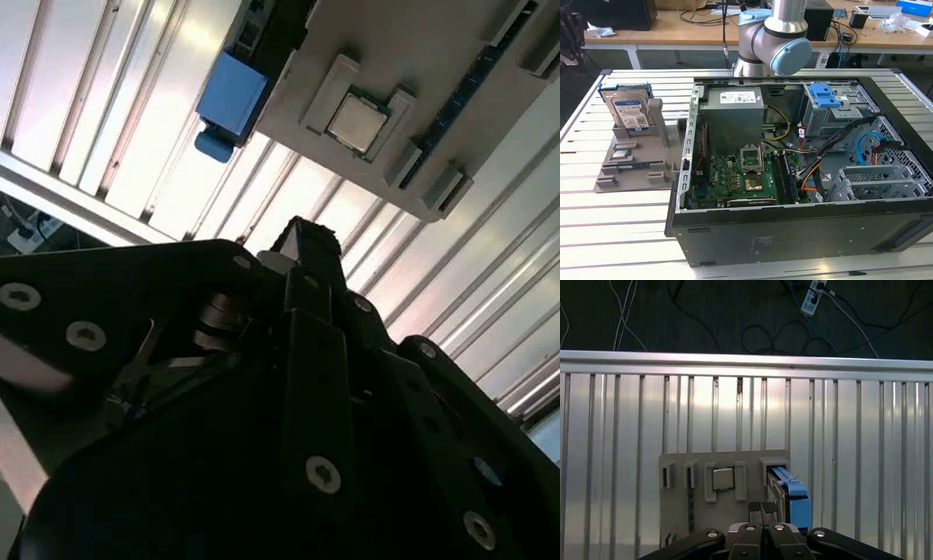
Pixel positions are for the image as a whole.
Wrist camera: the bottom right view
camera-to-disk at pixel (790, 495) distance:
21.3 centimeters
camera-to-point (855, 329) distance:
125.0 centimeters
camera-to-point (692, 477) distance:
34.2 centimeters
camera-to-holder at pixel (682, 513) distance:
36.2 centimeters
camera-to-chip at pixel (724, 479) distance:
35.7 centimeters
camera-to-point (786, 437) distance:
38.2 centimeters
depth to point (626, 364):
37.8 centimeters
